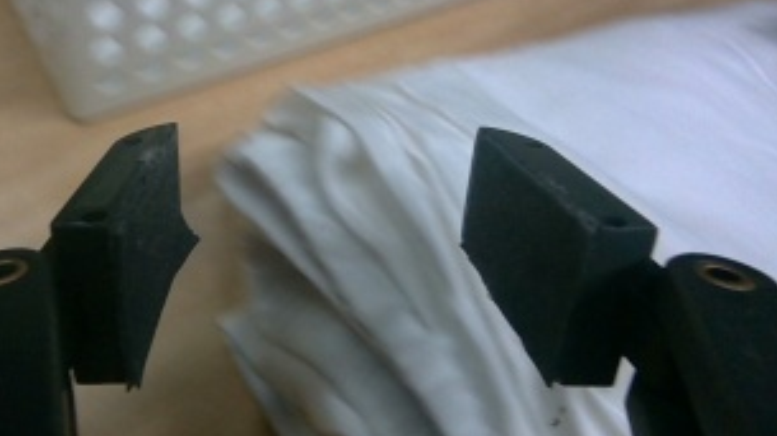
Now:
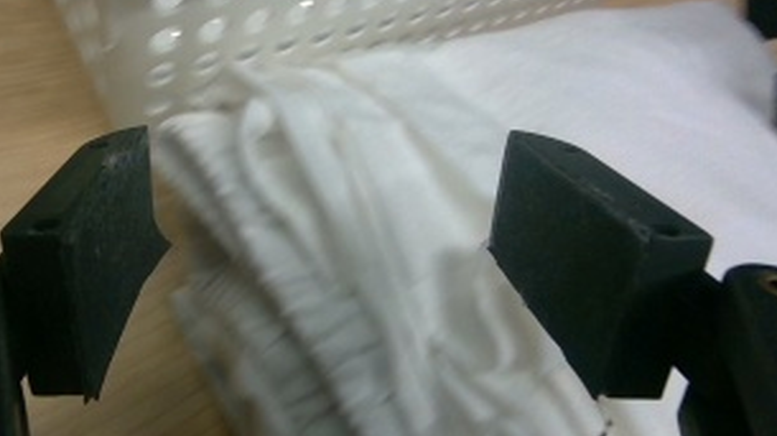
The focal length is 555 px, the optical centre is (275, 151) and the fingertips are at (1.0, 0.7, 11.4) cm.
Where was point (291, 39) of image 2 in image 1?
[237, 11]
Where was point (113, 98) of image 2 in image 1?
[64, 78]
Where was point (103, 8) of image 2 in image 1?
out of view
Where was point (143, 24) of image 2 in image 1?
out of view
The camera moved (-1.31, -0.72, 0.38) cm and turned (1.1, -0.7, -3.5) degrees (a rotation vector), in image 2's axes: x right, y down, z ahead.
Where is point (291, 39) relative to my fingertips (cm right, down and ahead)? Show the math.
In image 1: (237, 11)
Lens distortion: small
Corrected for the turn = (237, 11) rotated by (-1.1, 0.7, 3.5) degrees = (252, 21)
Parallax in x = 252 - 291 = -39 px
Pixels from centre = 252 - 275 = -23 px
Depth = (focal length * move right - pixels from centre * move ahead) / parallax = (555 * (-1.31) - (-23) * 0.38) / (-39) = (-727.05 - (-8.74)) / (-39) = -718.31 / (-39) = 18.4 cm
Right of the camera = (x - centre x) * depth / focal length = (291 - 275) * 18.4 / 555 = 0.5 cm
Down from the camera = (y - centre y) * depth / focal length = (39 - 151) * 18.4 / 555 = -3.7 cm
From the fingertips = (right, down, depth) - fingertips = (0.5, -3.7, 18.4) - (1.0, 0.7, 11.4) = (-0.5, -4.4, 7.0) cm
Between the fingers? no
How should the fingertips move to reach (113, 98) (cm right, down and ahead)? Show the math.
In image 1: (64, 78)
Lens distortion: small
Corrected for the turn = (64, 78) rotated by (-1.1, 0.7, 3.5) degrees = (77, 77)
Parallax in x = 77 - 113 = -36 px
Pixels from centre = 77 - 275 = -198 px
Depth = (focal length * move right - pixels from centre * move ahead) / parallax = (555 * (-1.31) - (-198) * 0.38) / (-36) = (-727.05 - (-75.24)) / (-36) = -651.81 / (-36) = 18.1 cm
Right of the camera = (x - centre x) * depth / focal length = (113 - 275) * 18.1 / 555 = -5.3 cm
Down from the camera = (y - centre y) * depth / focal length = (98 - 151) * 18.1 / 555 = -1.7 cm
From the fingertips = (right, down, depth) - fingertips = (-5.3, -1.7, 18.1) - (1.0, 0.7, 11.4) = (-6.3, -2.4, 6.7) cm
Between the fingers? no
